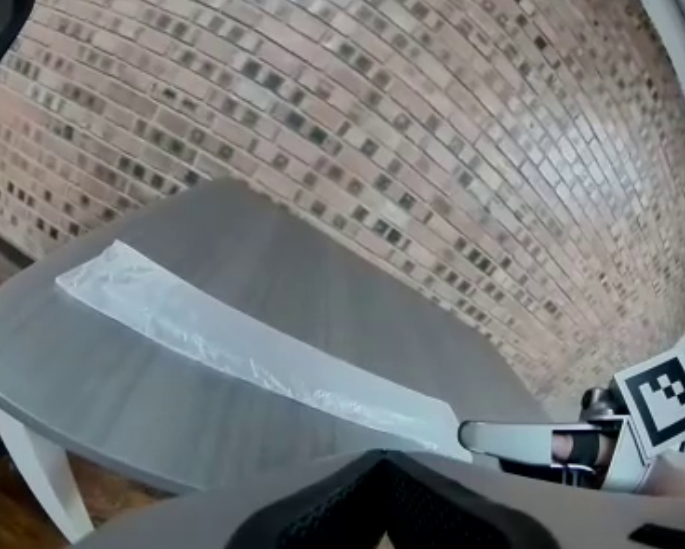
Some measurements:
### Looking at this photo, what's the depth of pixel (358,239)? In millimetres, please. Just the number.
940

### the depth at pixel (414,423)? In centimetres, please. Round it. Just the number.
35

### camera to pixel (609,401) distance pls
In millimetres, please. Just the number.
146

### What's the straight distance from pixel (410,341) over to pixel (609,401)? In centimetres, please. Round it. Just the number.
46

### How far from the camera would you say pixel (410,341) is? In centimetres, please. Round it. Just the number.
60

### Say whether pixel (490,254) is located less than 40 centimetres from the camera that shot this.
no

